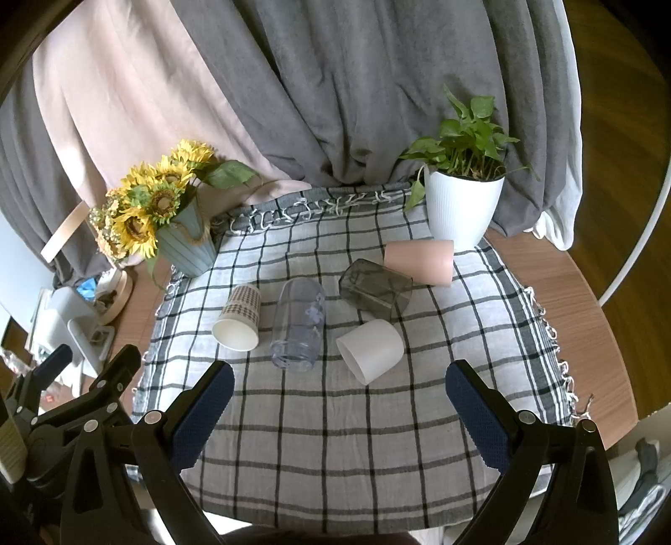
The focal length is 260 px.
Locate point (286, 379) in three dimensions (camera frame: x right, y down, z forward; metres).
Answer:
(-0.073, 0.127, 0.340)

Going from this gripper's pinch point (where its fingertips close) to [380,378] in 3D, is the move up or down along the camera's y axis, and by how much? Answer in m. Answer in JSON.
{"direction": "down", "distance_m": 0.082}

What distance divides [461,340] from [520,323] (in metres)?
0.11

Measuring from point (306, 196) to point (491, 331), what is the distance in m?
0.47

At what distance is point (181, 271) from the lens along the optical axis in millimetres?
500

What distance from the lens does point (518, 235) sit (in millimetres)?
443

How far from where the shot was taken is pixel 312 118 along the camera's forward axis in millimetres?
416

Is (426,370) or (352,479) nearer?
(352,479)

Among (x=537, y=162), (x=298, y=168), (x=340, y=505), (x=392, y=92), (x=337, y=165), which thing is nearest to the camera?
(x=340, y=505)

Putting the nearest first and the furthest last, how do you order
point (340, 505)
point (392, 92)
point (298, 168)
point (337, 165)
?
point (340, 505) < point (392, 92) < point (337, 165) < point (298, 168)

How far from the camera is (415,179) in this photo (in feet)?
1.69

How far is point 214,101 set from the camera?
1.315 feet

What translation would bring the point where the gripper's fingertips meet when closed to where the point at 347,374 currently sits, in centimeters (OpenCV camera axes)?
(1.0, 7.9, 20.3)

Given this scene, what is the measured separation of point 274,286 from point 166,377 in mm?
265

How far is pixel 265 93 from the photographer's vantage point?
0.35 m

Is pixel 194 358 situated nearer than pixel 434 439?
No

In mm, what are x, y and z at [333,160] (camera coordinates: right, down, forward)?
(-12, -268, 497)

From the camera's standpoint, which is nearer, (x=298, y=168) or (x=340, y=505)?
(x=340, y=505)

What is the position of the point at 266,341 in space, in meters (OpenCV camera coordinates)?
(-0.112, 0.083, 0.383)

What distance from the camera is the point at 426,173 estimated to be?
371 millimetres

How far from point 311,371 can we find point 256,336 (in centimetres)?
9.2

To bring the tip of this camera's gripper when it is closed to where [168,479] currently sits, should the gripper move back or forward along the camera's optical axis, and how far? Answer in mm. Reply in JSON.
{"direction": "back", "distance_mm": 89}

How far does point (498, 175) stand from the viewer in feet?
1.07

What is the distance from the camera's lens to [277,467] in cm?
26.1

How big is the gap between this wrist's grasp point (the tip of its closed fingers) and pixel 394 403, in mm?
210

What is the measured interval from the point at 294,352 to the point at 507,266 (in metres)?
0.39

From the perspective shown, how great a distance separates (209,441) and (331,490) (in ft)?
0.61
